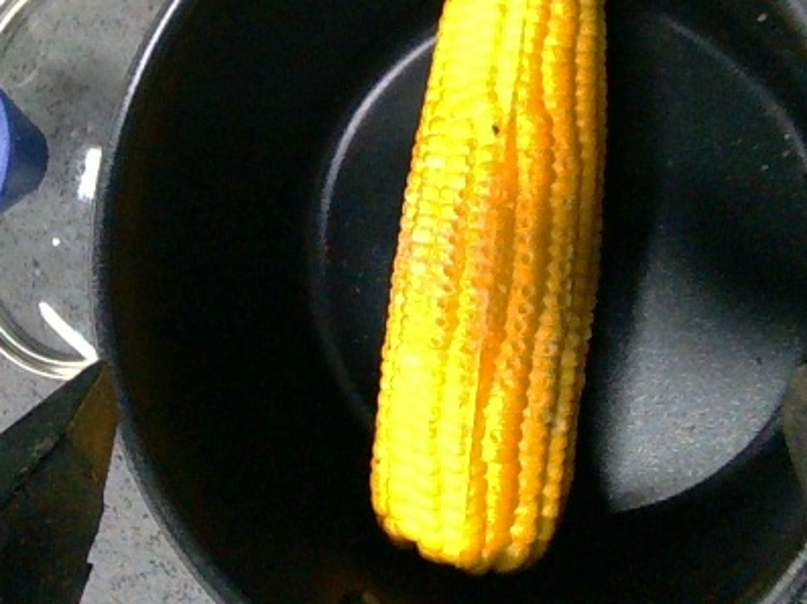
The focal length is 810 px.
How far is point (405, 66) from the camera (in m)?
0.247
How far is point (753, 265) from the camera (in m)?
0.195
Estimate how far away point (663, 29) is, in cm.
20.6
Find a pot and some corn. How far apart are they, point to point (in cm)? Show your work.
Pot: at (253, 182), depth ≈ 24.3 cm
Corn: at (497, 261), depth ≈ 18.5 cm
Difference across the image ≈ 6.6 cm
Depth difference = 24.3 - 18.5 = 5.8 cm
Distance = √(difference across the image² + depth difference²) = √(6.6² + 5.8²) = 8.8 cm
